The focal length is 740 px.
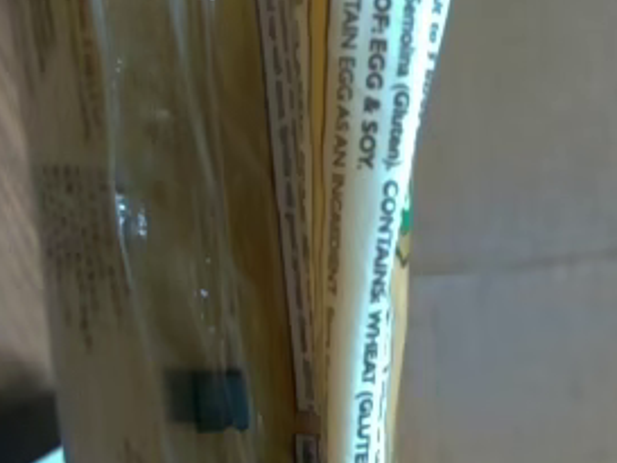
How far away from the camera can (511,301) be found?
0.25m

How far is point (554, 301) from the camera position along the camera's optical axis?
24.4 cm

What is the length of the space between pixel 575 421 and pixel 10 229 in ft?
0.72

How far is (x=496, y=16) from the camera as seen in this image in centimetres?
23.0

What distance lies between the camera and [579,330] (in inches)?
9.55

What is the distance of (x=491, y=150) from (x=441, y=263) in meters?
0.04

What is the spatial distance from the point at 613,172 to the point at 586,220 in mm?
18

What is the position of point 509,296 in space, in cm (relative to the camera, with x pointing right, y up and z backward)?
(7.1, -2.3, -25.1)

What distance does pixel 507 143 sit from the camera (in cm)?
23.8

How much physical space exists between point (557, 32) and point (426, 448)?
16.2 centimetres

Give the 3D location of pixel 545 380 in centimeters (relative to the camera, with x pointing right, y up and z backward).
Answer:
(8.5, -5.3, -25.3)

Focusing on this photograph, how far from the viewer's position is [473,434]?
0.27m

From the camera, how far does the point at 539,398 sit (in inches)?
10.10

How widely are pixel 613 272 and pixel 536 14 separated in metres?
0.09

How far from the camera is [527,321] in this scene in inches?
9.86

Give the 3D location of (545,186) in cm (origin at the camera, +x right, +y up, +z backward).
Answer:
(7.8, 1.5, -23.6)

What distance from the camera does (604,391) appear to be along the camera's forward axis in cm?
24.4
